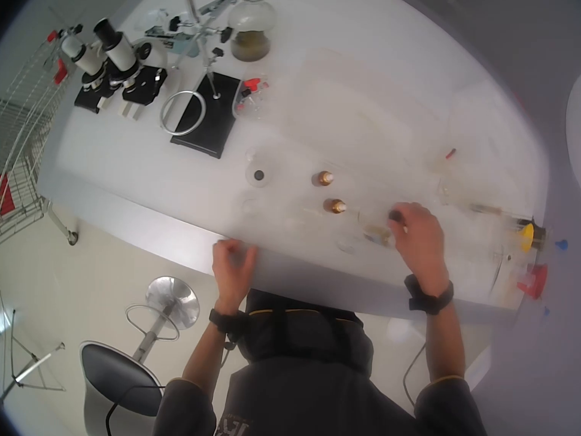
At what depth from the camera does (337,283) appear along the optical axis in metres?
0.58

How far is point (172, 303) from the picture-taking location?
128.7 cm

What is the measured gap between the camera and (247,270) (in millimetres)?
436

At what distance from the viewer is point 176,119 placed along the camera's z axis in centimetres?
45.2

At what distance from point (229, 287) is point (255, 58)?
0.51 meters

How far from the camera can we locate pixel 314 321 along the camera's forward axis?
20.10 inches

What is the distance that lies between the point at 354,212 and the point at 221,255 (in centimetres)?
31.7

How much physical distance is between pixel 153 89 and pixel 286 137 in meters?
0.31

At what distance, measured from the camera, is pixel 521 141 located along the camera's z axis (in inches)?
15.66

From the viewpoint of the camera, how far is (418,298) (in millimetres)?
320

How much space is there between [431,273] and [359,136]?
0.35 metres

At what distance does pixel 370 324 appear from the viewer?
152.3 centimetres

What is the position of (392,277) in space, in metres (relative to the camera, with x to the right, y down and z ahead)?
(0.283, 0.164, 0.592)

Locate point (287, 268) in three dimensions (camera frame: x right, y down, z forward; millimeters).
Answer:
(-8, 122, 551)

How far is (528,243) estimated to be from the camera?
53.4 centimetres

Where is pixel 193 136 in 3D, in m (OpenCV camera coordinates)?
(-0.260, -0.216, 0.557)
